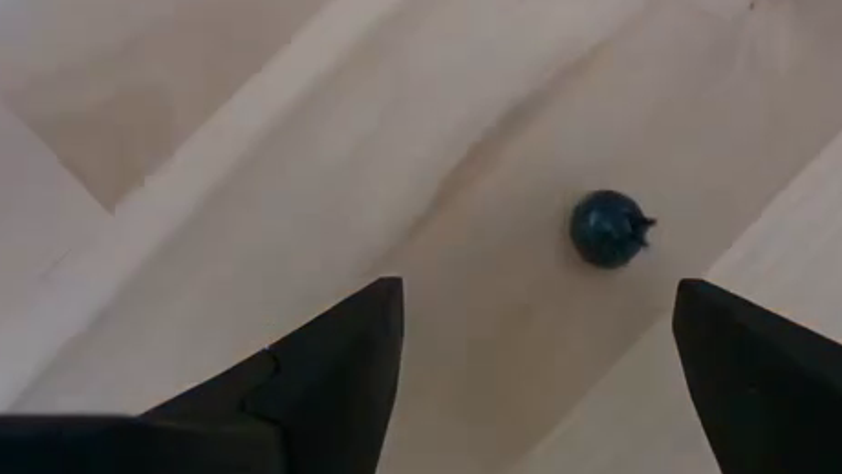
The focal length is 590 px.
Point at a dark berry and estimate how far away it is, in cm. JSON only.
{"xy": [610, 227], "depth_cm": 12.5}
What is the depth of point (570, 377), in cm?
12.4
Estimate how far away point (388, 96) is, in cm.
12.9
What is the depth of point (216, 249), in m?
0.12
